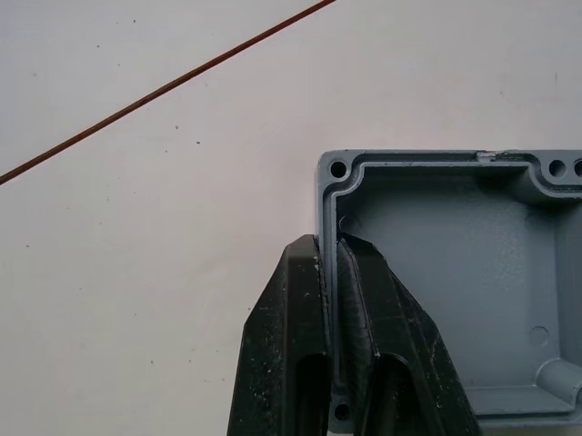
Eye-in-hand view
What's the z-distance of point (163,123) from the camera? The depth is 12.4 centimetres.
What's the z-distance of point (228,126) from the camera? The depth is 12.3 centimetres.
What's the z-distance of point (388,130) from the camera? The depth is 12.3 centimetres.
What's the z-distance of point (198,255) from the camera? The depth is 11.6 centimetres.
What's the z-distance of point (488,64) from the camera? The depth is 12.7 centimetres.
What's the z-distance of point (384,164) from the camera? The depth is 8.7 centimetres.
